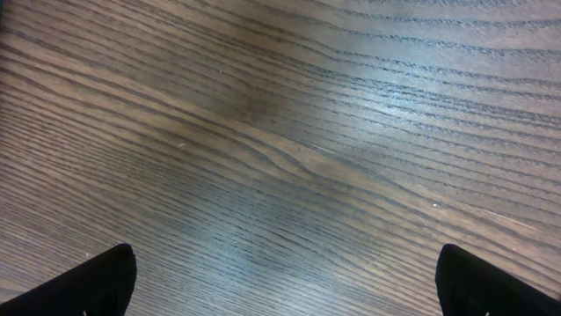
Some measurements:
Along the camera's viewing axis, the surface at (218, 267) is 7.2 inches out.
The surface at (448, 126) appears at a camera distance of 5.9 inches.
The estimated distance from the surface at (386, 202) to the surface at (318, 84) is 3.0 inches.
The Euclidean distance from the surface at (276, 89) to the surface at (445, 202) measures 4.5 inches.
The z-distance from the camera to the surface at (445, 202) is 6.3 inches.
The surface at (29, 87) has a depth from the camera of 6.6 inches.
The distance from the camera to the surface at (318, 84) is 6.0 inches.
